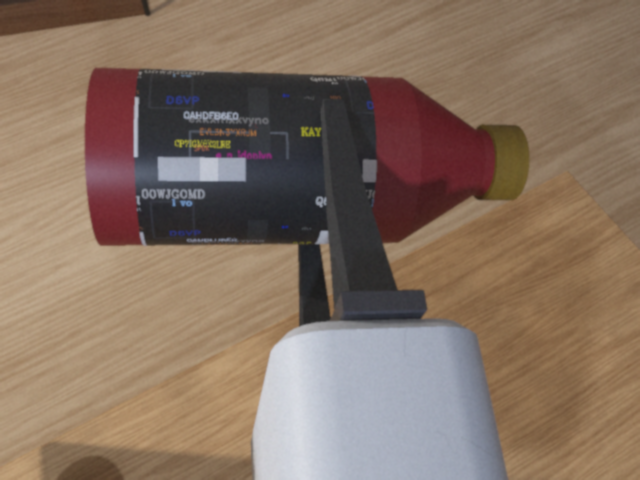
Roughly how far is the spot at pixel (259, 246) from the bottle at (271, 159) in the actual scene, in metres? -> Roughly 1.289m.
Depth estimate for the spot at pixel (259, 246), please. (Unit: metres) -> Roughly 1.500m.
what depth is the bottle at (271, 159) at
(Unit: metres) -> Roughly 0.217m.
closer to camera: the spot at pixel (370, 280) or the spot at pixel (396, 151)? -> The spot at pixel (370, 280).
Identify whichever of the spot at pixel (399, 70) and the spot at pixel (326, 348) lies farther from the camera. -> The spot at pixel (399, 70).
